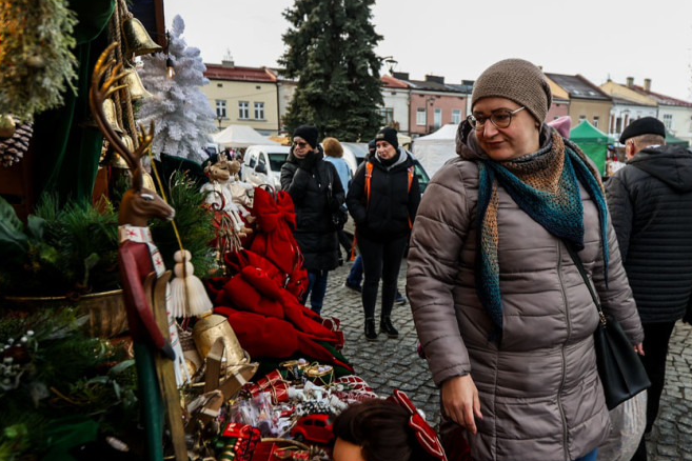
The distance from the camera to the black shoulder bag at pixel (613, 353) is 4.5 ft.
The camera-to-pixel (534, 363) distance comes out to 4.1 ft.
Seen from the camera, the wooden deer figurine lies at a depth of 3.0 ft.
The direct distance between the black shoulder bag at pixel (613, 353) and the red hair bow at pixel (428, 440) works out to 1.8 ft.
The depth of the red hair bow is 3.6 ft.
